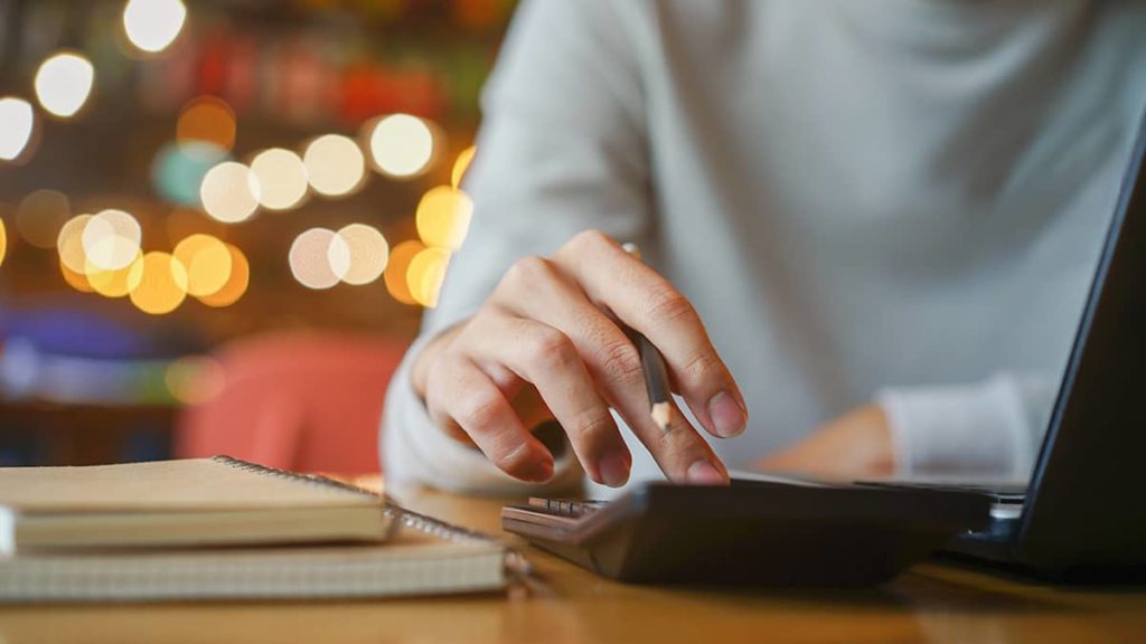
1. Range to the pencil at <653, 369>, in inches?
35.0 inches.
